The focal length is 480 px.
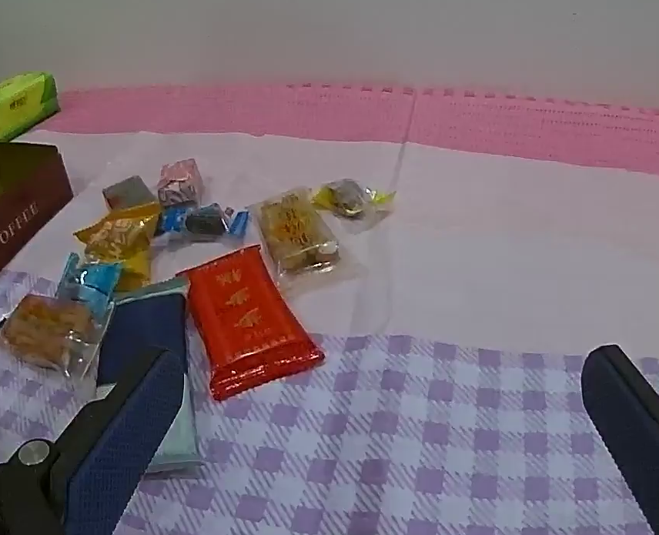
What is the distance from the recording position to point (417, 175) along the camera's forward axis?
402 mm

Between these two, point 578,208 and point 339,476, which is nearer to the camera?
point 339,476

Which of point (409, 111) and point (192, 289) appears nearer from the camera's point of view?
point (192, 289)

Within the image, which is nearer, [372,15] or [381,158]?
[381,158]

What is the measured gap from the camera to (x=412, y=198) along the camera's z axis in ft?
1.224

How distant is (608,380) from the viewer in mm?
86

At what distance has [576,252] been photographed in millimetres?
313

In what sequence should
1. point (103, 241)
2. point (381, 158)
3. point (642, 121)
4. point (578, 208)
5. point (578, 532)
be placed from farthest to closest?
point (642, 121), point (381, 158), point (578, 208), point (103, 241), point (578, 532)

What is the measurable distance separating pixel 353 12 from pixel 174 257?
372 millimetres

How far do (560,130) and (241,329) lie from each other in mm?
403

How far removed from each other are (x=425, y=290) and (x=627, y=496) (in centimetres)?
17.3

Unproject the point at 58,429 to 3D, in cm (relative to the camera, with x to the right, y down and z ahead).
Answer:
(-14.9, 9.1, 21.8)

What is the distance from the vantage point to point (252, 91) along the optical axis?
0.566m

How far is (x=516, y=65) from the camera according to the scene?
51.0 cm

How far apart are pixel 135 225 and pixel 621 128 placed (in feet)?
1.677

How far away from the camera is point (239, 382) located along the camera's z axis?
0.243 m

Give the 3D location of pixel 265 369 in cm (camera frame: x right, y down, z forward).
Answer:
(-3.4, 5.4, 24.8)

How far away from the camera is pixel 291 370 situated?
0.250 m

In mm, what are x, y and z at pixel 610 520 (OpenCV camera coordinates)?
(123, 122, 168)

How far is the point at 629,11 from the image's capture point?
1.401ft

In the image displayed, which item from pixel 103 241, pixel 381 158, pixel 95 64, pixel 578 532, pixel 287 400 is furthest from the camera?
pixel 95 64

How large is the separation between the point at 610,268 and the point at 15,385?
402 millimetres

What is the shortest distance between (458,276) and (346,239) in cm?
8.4
